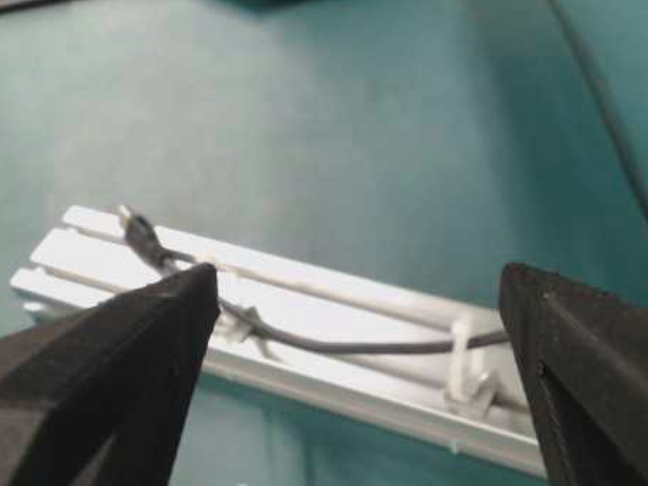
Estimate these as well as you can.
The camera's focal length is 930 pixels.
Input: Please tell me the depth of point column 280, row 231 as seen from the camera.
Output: 52.4 cm from the camera.
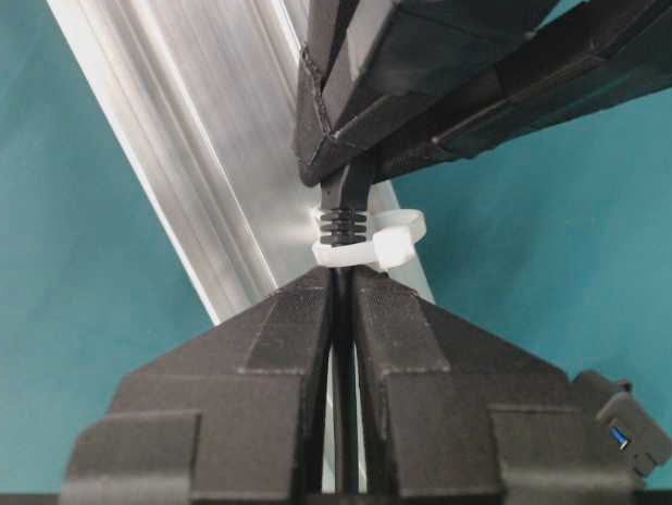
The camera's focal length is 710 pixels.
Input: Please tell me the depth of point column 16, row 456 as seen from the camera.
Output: 20.6 cm from the camera.
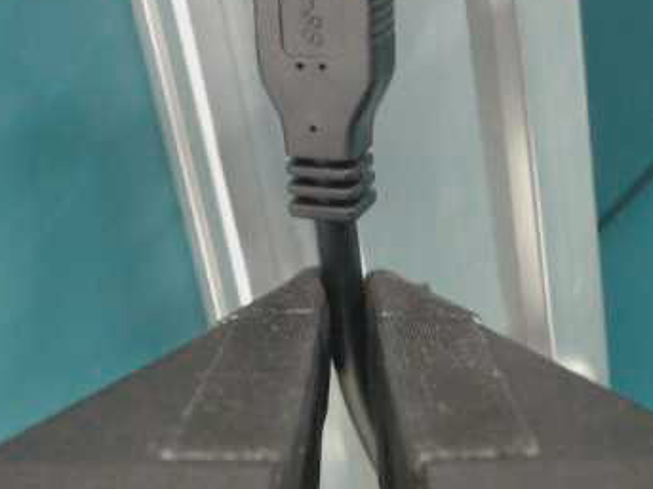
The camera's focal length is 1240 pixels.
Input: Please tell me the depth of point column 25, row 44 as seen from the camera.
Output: 18.2 cm from the camera.
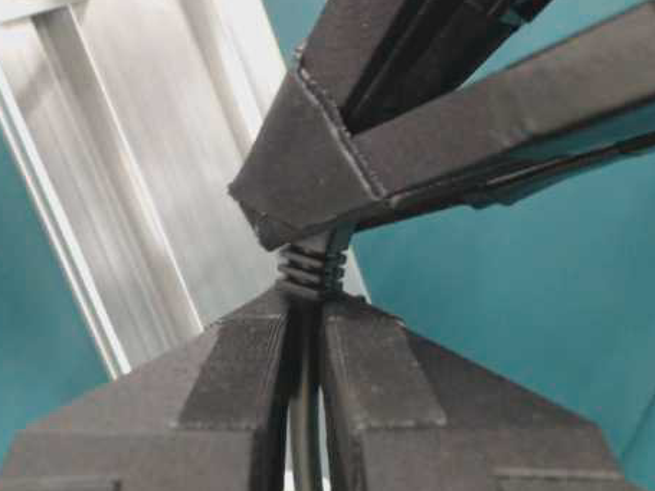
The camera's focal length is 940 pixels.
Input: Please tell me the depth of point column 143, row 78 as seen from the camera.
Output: 19.4 cm from the camera.
